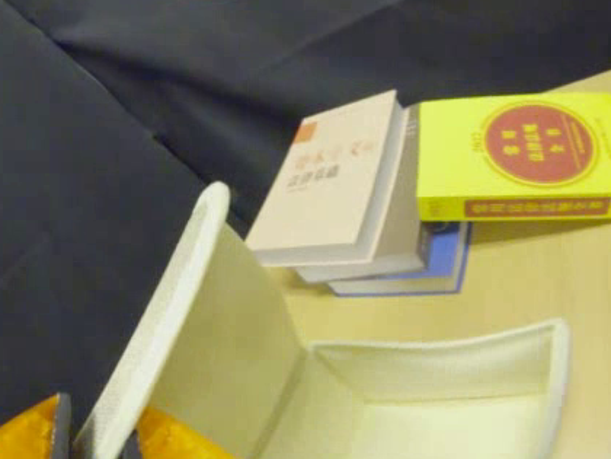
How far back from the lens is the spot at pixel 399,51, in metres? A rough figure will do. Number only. 0.74
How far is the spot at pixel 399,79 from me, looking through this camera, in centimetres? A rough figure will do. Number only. 79
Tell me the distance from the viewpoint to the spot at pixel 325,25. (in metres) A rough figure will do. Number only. 0.74
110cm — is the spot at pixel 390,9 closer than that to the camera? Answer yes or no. yes
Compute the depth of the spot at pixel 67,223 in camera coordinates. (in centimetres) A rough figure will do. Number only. 86
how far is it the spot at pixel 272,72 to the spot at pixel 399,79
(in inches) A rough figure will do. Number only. 9
